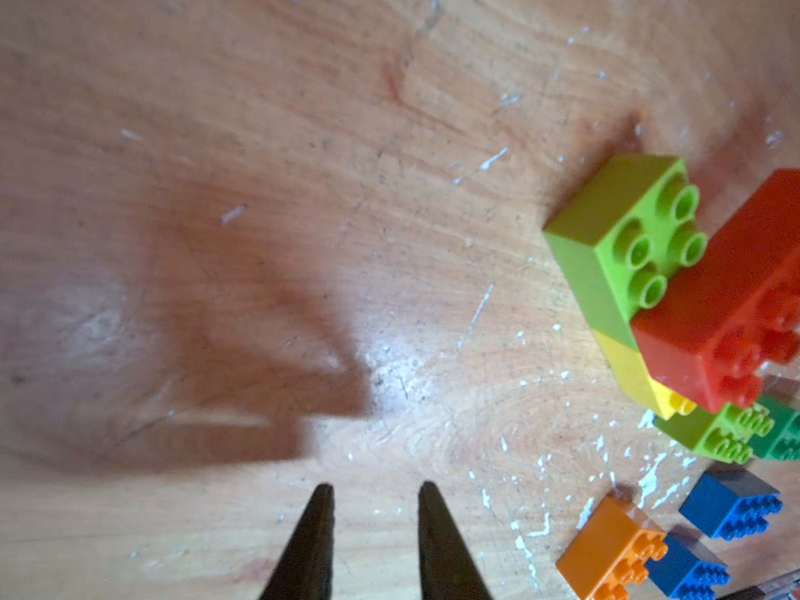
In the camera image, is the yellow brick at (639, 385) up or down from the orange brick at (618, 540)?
up
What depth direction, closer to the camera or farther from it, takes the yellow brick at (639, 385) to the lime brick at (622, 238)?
closer
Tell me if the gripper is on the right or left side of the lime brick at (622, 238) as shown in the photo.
left
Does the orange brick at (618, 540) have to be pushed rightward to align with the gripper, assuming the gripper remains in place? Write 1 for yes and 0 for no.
0
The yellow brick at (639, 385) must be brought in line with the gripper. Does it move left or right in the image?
left
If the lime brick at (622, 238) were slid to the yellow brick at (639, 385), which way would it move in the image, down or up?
down
